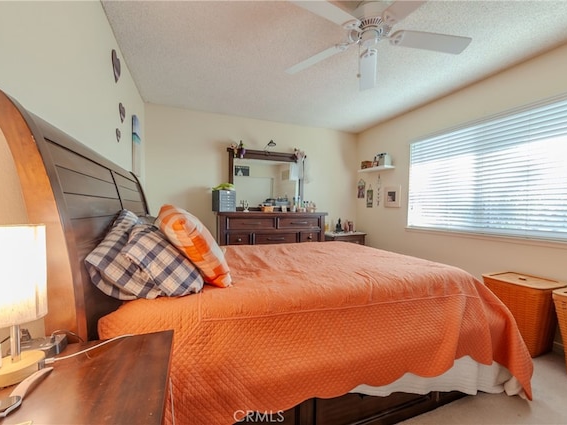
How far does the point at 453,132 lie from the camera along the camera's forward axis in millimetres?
2932

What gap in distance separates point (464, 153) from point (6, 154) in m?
3.54

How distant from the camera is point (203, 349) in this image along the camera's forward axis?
3.27ft

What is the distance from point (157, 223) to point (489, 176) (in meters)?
3.04

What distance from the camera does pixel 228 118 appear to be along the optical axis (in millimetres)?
3794

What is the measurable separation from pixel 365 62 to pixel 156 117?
274cm

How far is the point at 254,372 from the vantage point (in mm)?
1036

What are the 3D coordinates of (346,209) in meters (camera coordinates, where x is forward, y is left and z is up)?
(4.55, -1.13, 0.05)

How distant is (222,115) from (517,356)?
12.8 ft

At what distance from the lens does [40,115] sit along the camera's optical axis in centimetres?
114

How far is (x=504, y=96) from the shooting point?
2.44 m

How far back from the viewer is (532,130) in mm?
2237

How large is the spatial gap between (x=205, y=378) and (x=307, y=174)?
357 centimetres

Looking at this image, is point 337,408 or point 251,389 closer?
point 251,389

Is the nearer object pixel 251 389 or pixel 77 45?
pixel 251 389

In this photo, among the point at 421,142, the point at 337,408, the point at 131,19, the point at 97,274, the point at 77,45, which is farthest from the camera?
the point at 421,142

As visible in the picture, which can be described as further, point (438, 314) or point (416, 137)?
point (416, 137)

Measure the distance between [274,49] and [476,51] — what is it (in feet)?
5.67

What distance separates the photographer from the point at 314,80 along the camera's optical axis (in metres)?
2.71

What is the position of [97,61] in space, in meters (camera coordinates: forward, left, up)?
(1.75, 1.22, 1.00)

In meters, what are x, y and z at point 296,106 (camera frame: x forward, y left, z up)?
(3.43, -0.18, 1.41)

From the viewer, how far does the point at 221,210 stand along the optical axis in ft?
11.3

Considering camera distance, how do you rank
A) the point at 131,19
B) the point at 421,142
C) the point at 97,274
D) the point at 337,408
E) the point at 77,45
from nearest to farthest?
the point at 97,274
the point at 337,408
the point at 77,45
the point at 131,19
the point at 421,142
